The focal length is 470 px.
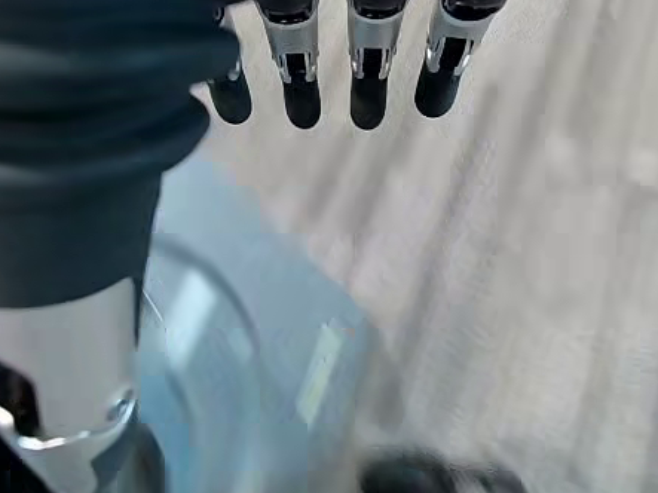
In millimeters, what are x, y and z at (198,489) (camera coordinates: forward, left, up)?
(344, 94, -174)

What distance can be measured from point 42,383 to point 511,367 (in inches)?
22.64

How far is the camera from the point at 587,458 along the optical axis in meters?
0.517

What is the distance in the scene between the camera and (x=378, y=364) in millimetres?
604

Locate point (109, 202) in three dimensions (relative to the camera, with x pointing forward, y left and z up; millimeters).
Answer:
(61, 28, 6)

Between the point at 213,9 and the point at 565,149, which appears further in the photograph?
the point at 565,149

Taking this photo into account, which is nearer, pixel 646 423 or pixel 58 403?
pixel 58 403

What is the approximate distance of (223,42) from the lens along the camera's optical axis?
0.062 m

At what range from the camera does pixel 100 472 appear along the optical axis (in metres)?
0.099

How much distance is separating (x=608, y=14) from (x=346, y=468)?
73.8 cm

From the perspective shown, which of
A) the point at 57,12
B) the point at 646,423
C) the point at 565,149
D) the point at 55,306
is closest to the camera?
the point at 57,12

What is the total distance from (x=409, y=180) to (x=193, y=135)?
2.062 ft

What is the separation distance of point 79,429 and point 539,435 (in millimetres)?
567

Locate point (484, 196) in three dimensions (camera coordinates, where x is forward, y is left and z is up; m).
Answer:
(0.646, -0.216, 0.069)

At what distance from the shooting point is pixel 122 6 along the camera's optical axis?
4.8 cm

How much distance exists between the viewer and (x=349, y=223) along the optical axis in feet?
2.220

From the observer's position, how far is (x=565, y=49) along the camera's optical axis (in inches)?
27.14

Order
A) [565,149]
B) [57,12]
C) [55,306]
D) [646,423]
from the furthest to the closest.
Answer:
[565,149] → [646,423] → [55,306] → [57,12]

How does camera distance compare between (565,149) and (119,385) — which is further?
(565,149)

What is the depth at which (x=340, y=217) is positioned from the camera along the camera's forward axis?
2.244 feet

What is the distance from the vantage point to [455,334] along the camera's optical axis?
1.949 ft
